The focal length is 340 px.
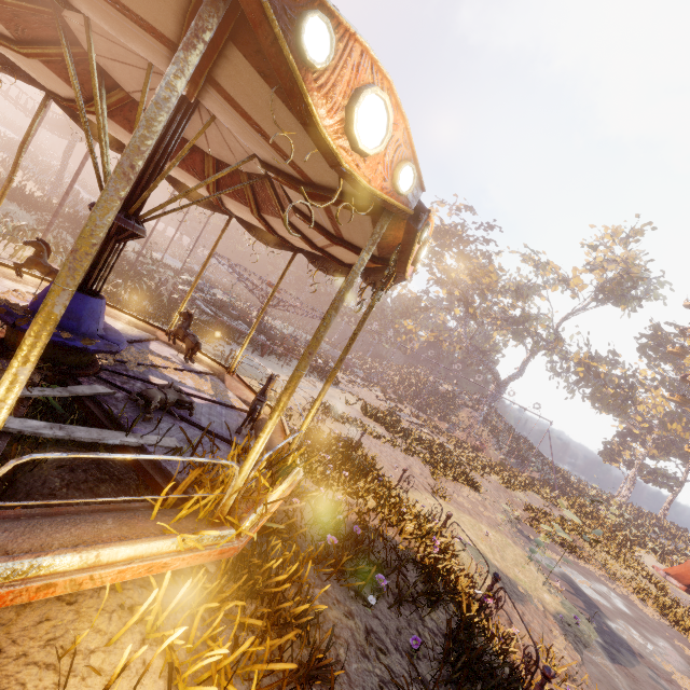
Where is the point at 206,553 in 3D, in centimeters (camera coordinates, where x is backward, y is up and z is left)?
(-294, -178, 118)

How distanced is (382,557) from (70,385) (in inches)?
216

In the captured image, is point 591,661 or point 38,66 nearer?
point 38,66

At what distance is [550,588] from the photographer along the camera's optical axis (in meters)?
10.9

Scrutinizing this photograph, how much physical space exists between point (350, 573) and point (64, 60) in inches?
333

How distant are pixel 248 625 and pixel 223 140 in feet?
21.3

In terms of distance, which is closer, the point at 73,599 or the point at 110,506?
the point at 73,599

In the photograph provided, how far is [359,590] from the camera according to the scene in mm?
5098

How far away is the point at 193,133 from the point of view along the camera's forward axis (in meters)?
5.80

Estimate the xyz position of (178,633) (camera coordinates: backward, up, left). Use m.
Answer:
(-2.18, -1.82, 1.05)

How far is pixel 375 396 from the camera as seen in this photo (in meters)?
33.0

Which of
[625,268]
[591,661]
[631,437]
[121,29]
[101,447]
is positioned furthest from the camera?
[631,437]

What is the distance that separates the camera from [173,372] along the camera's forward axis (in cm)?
666

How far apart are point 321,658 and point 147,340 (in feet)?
22.7

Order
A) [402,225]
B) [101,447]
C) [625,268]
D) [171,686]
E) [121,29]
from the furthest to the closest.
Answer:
[625,268], [101,447], [402,225], [121,29], [171,686]

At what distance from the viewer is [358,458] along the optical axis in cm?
1085

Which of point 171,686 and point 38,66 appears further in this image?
point 38,66

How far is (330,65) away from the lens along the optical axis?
202cm

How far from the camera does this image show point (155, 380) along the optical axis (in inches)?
234

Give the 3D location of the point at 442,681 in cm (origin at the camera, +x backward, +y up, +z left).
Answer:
(-415, -405, -117)

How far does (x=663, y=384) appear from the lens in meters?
48.0

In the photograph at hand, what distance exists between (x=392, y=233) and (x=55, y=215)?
1589cm

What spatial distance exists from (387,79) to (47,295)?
245 centimetres
